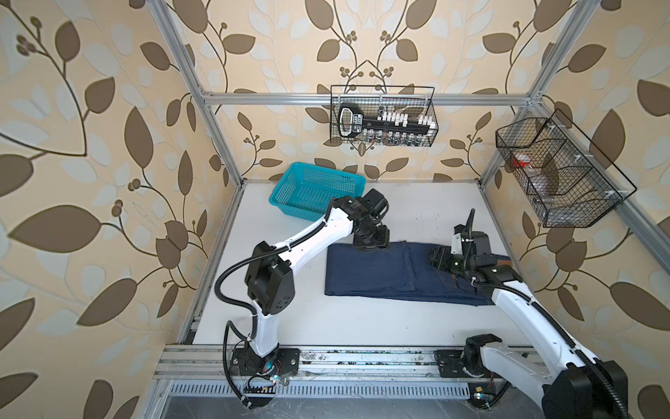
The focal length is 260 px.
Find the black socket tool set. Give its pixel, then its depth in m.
(383, 127), 0.860 m
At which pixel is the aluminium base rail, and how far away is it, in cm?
(185, 372), 73.9 cm
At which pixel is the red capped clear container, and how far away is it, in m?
(523, 159), 0.823 m
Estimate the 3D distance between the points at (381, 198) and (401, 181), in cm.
60.2
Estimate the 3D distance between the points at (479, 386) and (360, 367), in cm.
33.8
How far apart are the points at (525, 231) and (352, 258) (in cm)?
68.6
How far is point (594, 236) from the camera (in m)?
0.723
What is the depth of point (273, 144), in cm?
110.7
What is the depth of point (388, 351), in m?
0.784
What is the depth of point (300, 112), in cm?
99.1
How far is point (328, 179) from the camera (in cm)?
116.1
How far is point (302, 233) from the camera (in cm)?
53.3
